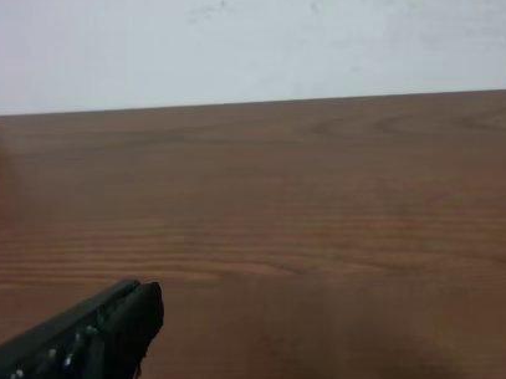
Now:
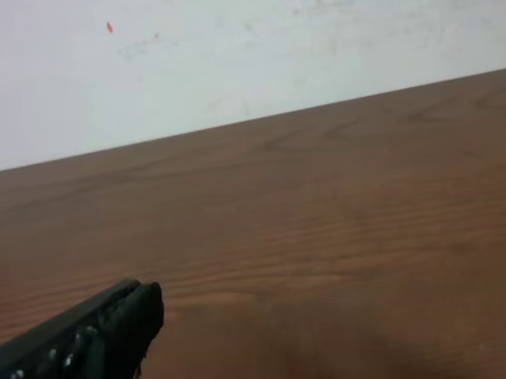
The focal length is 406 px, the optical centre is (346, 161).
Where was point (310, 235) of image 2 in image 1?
[351, 222]
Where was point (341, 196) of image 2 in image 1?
[385, 189]
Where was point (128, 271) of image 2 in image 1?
[170, 228]
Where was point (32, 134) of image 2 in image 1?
[91, 83]
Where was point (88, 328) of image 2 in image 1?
on the gripper
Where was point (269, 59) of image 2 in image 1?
[328, 42]
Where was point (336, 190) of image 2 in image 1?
[381, 183]
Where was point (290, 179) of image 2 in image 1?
[335, 164]
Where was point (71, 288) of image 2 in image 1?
[115, 235]
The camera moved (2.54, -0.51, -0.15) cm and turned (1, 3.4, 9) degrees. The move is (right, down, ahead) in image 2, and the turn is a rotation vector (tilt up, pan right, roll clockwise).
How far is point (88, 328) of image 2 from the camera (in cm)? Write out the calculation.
Same point in image 1: it moves with the camera, so can't triangulate
Estimated depth ≈ 7.4 cm
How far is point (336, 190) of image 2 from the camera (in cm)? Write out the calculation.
Same point in image 1: (381, 183)
Lens distortion: small
With the camera's turn undone = (381, 183) rotated by (-1, -3.4, -9) degrees = (360, 186)
Shift in x = 360 - 336 = 24 px
Pixels from centre = 360 - 346 = 14 px
Depth = (focal length * move right - pixels from centre * move ahead) / shift = (406 * 2.54 - 14 * (-0.15)) / 24 = (1031.24 - (-2.1)) / 24 = 1033.34 / 24 = 43.1 cm
